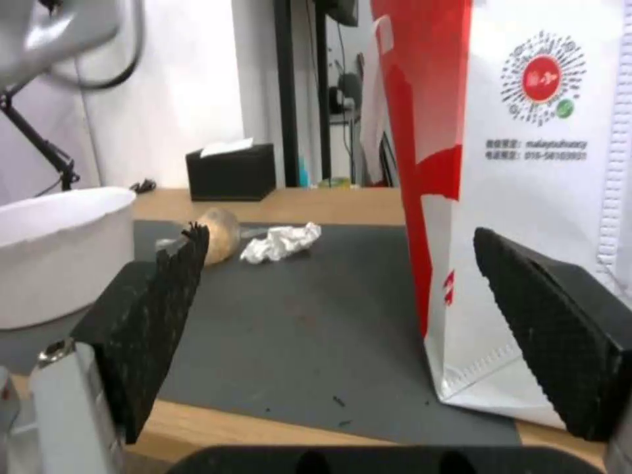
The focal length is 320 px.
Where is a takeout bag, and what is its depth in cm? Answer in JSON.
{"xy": [510, 91], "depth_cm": 20.6}
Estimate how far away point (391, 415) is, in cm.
27.3
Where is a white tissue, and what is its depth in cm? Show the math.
Position in the image: (284, 241)
Opposite edges: (240, 258), (318, 226)
Size in pixels = √((318 - 240)² + (258 - 226)²) = 84 px
Real size ≈ 13.8 cm
Distance = focal length · real size / size in pixels = 320 · 13.8 / 84 = 52.6 cm
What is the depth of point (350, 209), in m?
0.684
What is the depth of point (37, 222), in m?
0.525
